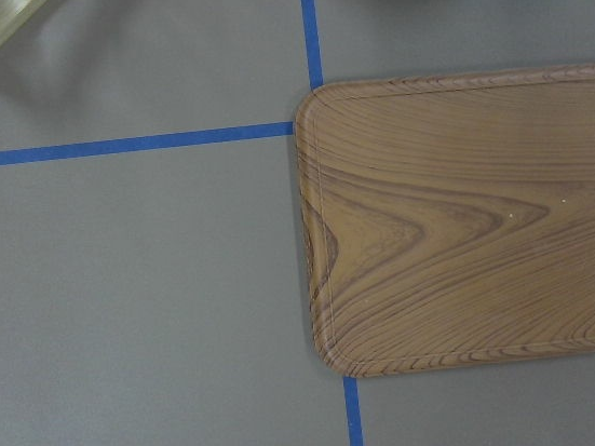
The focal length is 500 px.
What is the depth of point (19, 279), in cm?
37.1
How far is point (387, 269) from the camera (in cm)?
36.8
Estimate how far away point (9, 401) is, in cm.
36.9
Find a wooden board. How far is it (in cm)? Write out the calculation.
Pixel: (451, 221)
Endpoints: (446, 78), (466, 364)
Size in pixels = sqrt((466 - 446)**2 + (364 - 78)**2) = 287 px
Physical size ~ 21.1 cm
Distance = focal length * physical size / size in pixels = 500 * 21.1 / 287 = 36.8 cm
